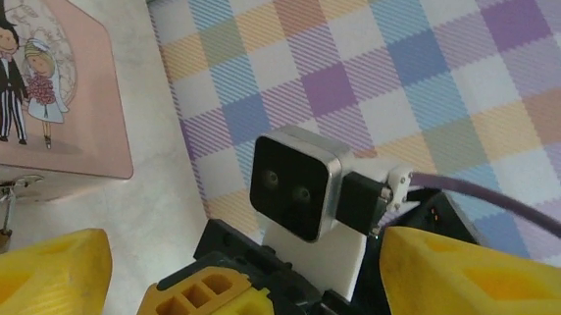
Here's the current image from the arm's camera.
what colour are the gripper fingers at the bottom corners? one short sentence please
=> the gripper fingers are yellow.
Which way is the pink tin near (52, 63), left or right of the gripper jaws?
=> Left.
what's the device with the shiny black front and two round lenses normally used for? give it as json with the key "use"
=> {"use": "capturing images or video"}
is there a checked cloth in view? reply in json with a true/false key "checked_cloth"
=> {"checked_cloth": true}
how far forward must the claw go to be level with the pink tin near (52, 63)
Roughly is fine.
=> 23 cm.
